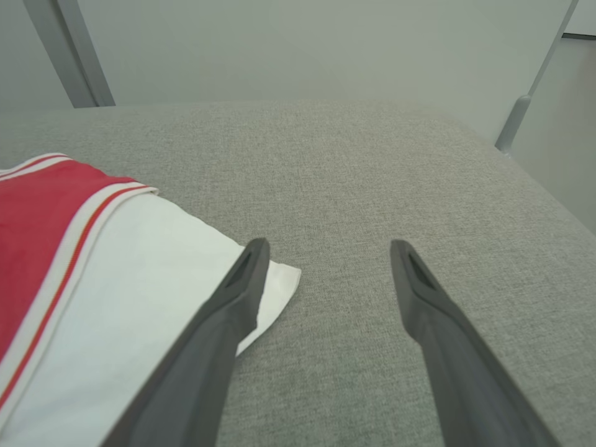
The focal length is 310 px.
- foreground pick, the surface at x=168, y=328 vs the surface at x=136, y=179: The surface at x=168, y=328
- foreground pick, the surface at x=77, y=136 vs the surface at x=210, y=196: The surface at x=210, y=196
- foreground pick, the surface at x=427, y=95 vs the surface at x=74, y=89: The surface at x=74, y=89
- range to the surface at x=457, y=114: 0.734 metres
